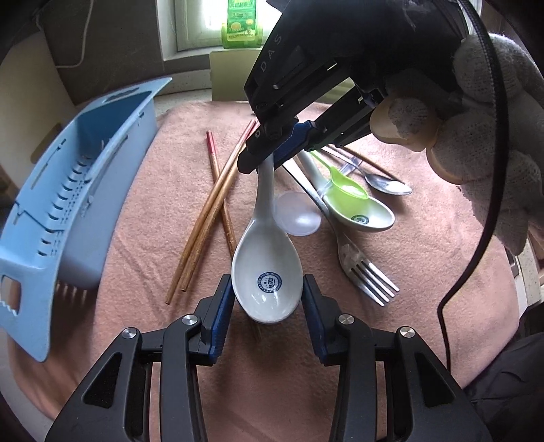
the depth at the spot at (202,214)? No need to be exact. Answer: 15cm
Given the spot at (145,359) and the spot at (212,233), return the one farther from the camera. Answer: the spot at (212,233)
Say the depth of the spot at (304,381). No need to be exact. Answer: 10cm
